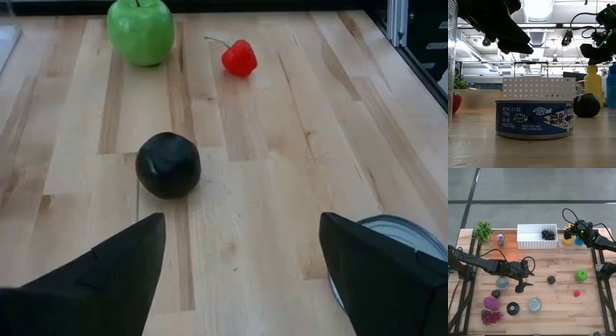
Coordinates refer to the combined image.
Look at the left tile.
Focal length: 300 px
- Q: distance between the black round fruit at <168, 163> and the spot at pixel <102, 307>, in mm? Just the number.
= 189
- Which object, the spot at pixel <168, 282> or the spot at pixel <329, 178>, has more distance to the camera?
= spot at pixel <329, 178>
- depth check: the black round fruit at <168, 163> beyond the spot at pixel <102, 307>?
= yes
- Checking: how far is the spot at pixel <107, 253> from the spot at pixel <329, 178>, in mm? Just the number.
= 264
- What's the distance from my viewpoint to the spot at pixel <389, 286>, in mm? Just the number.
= 71
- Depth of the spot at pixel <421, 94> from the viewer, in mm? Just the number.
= 388
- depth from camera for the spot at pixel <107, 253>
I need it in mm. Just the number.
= 71
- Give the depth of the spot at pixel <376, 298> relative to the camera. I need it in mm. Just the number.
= 76
